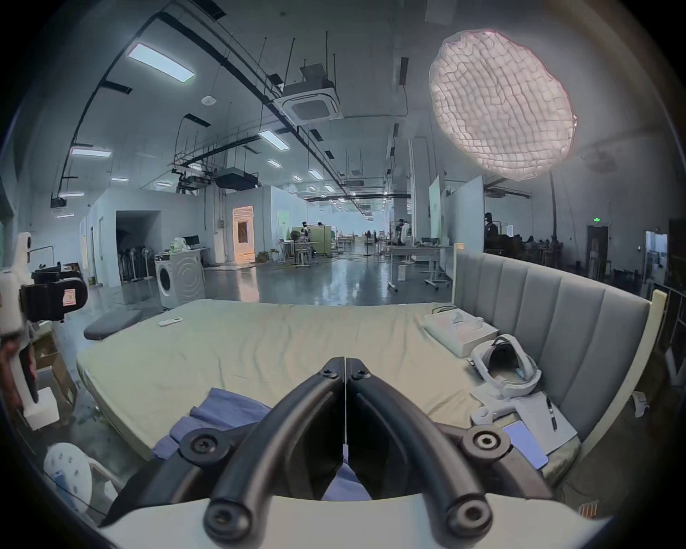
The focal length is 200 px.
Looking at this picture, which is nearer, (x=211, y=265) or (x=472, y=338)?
(x=472, y=338)

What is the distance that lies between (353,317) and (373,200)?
6.828 m

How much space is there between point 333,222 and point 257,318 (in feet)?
21.813

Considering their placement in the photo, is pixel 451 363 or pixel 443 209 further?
pixel 443 209

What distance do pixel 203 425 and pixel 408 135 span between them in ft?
19.561

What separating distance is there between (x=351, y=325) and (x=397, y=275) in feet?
10.579

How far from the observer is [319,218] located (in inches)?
290.59

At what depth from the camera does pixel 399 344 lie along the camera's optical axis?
77.2 cm

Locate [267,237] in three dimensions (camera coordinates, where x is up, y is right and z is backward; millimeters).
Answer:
(1356, -2771, -7023)

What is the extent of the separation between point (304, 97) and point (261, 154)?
16.291 feet

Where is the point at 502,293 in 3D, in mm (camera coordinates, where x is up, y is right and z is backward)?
(-74, 632, -645)

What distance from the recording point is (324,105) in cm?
268.4

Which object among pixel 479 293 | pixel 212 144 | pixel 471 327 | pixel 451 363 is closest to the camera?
pixel 451 363

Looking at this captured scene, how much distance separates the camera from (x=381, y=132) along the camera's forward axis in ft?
20.325

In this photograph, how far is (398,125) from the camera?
18.084 ft

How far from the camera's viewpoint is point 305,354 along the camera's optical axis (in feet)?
2.352

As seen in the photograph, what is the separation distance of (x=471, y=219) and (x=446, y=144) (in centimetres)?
446.4

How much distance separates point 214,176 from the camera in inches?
219.88

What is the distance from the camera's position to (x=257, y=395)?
0.484m

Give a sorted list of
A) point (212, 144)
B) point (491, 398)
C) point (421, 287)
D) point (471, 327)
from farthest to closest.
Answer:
point (212, 144) > point (421, 287) > point (471, 327) > point (491, 398)

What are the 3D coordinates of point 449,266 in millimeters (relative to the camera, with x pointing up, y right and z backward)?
(174, 2251, -3934)

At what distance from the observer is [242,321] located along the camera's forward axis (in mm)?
1013

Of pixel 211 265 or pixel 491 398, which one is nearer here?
pixel 491 398
